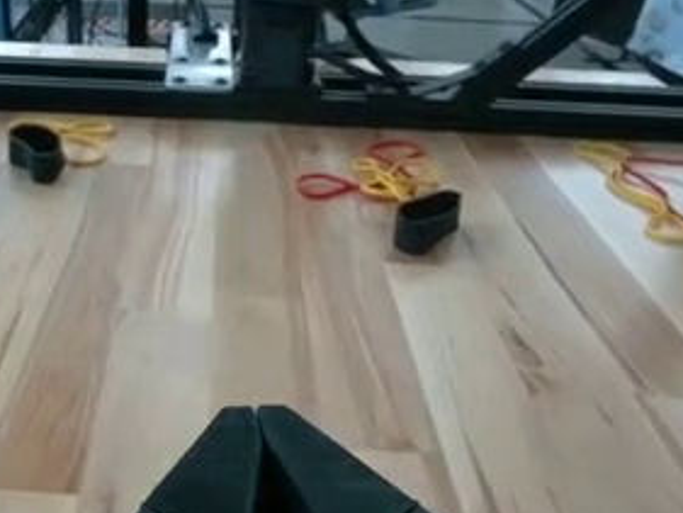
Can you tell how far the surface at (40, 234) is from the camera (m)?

Depth: 0.406 m.

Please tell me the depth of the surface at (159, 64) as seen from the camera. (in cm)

62.7 cm, roughly.

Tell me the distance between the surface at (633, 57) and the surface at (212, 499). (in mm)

roughly 4090 mm

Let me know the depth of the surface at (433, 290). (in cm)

That's 40.7 cm.

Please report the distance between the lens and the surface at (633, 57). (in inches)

Estimated at 151.8 in.

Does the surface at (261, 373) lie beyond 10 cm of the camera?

yep

